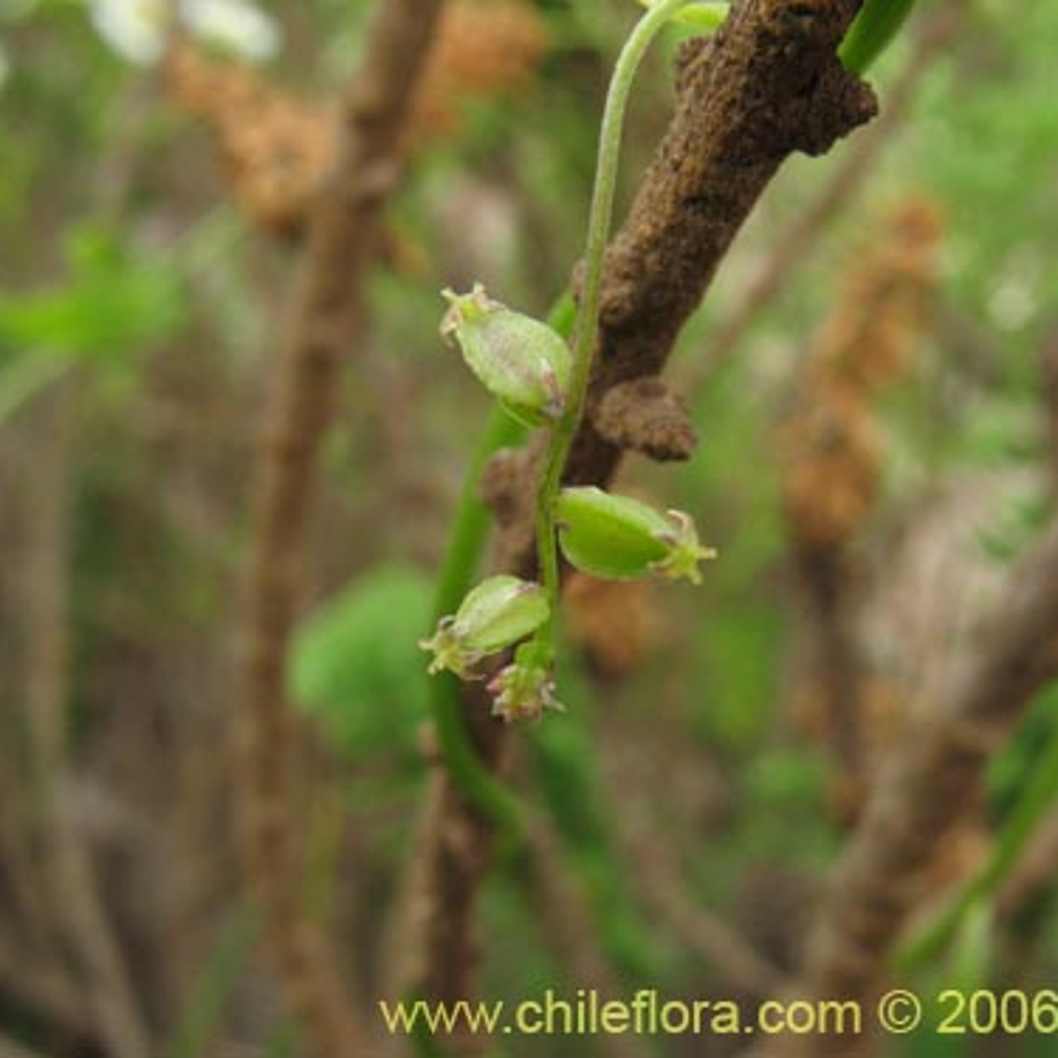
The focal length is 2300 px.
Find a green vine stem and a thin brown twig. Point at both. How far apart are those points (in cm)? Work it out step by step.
Green vine stem: at (458, 591), depth: about 13.3 cm
Thin brown twig: at (689, 912), depth: about 24.3 cm
Offset across the image: about 4.1 cm
Depth offset = 24.3 - 13.3 = 11.0 cm
Total distance = sqrt(offset across the image^2 + depth offset^2) = sqrt(4.1^2 + 11.0^2) = 11.7 cm
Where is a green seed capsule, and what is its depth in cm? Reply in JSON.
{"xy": [627, 537], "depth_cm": 11.8}
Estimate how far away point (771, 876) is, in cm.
30.2
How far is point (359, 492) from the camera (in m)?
0.313
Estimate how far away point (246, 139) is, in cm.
20.5
